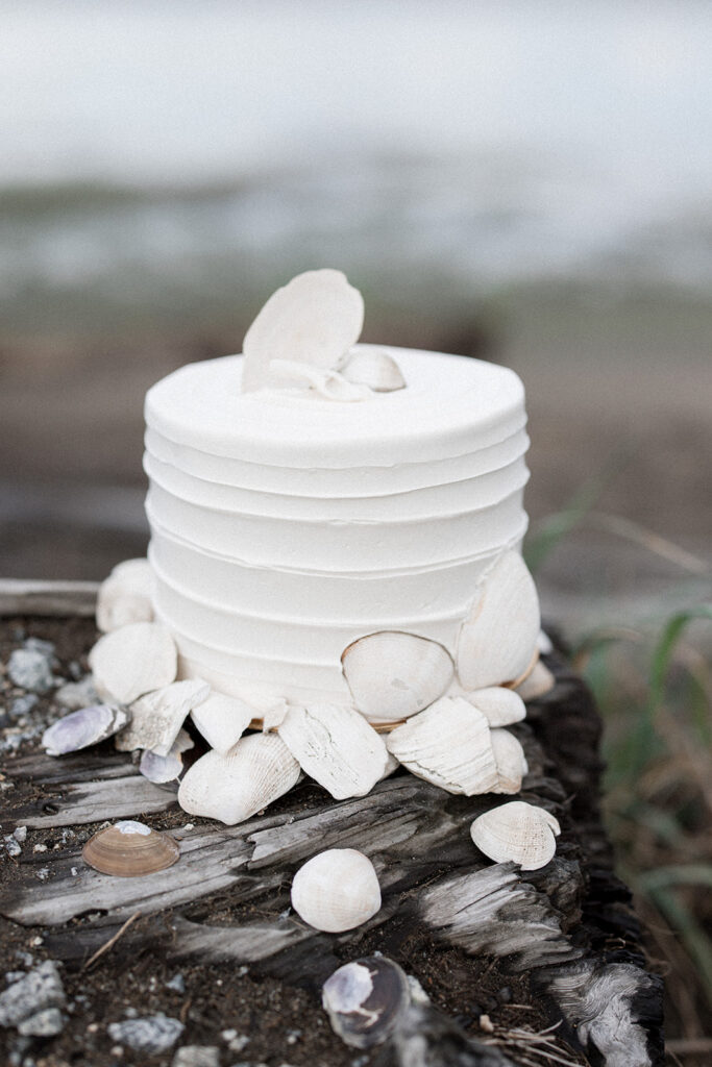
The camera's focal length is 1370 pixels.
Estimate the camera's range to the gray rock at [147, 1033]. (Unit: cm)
46.5 cm
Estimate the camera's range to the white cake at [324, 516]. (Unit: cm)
54.4 cm
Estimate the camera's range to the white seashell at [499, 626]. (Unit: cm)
57.6 cm
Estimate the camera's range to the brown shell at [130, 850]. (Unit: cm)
52.5 cm
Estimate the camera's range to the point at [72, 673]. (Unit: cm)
66.8 cm
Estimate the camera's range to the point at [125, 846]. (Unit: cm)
52.6 cm
